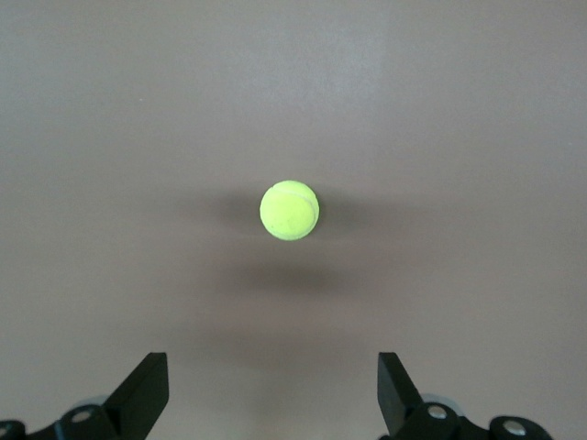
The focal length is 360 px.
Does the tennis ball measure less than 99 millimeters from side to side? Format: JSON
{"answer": true}

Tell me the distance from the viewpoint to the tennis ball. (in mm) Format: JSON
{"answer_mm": 374}

